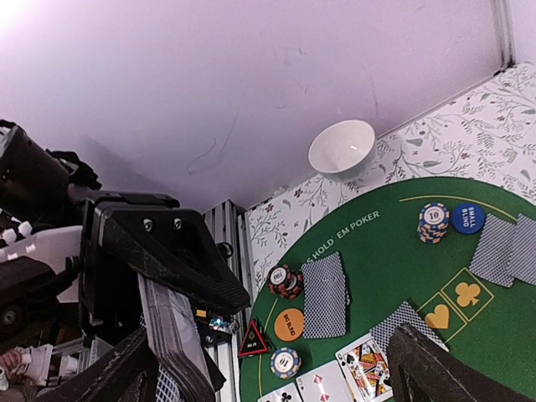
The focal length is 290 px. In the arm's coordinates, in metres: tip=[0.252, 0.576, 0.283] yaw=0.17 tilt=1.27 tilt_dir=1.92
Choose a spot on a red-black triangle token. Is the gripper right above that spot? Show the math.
Red-black triangle token: at (254, 343)
Where the gripper would land: (392, 386)
Error right in the image ≈ -0.182 m
Error up in the image ≈ 0.089 m
Image right, in the arm's axes = (cos(yaw), sin(yaw)) = (cos(0.17), sin(0.17)) = (0.986, 0.169)
Image up, in the arm's axes = (-sin(yaw), cos(yaw)) = (-0.169, 0.986)
Move = error right × image right + error up × image up = -0.182 × (0.986, 0.169) + 0.089 × (-0.169, 0.986) = (-0.194, 0.057) m
Goal = tip + move = (0.252, 0.576) + (-0.194, 0.057) = (0.058, 0.633) m
Length of the move = √((-0.194)² + 0.057²) = 0.202 m
Lined up (within 0.02 m)? 0.202 ≥ 0.02, so no
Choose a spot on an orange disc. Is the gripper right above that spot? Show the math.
Orange disc: at (289, 322)
Where the gripper would land: (392, 386)
Error right in the image ≈ -0.125 m
Error up in the image ≈ 0.114 m
Image right, in the arm's axes = (cos(yaw), sin(yaw)) = (cos(0.17), sin(0.17)) = (0.986, 0.169)
Image up, in the arm's axes = (-sin(yaw), cos(yaw)) = (-0.169, 0.986)
Move = error right × image right + error up × image up = -0.125 × (0.986, 0.169) + 0.114 × (-0.169, 0.986) = (-0.143, 0.091) m
Goal = tip + move = (0.252, 0.576) + (-0.143, 0.091) = (0.109, 0.667) m
Length of the move = √((-0.143)² + 0.091²) = 0.169 m
Lined up (within 0.02 m)? 0.169 ≥ 0.02, so no
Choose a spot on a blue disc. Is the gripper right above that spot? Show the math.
Blue disc: at (467, 218)
Where the gripper would land: (392, 386)
Error right in the image ≈ 0.153 m
Error up in the image ≈ 0.174 m
Image right, in the arm's axes = (cos(yaw), sin(yaw)) = (cos(0.17), sin(0.17)) = (0.986, 0.169)
Image up, in the arm's axes = (-sin(yaw), cos(yaw)) = (-0.169, 0.986)
Move = error right × image right + error up × image up = 0.153 × (0.986, 0.169) + 0.174 × (-0.169, 0.986) = (0.121, 0.197) m
Goal = tip + move = (0.252, 0.576) + (0.121, 0.197) = (0.373, 0.773) m
Length of the move = √(0.121² + 0.197²) = 0.231 m
Lined up (within 0.02 m)? 0.231 ≥ 0.02, so no
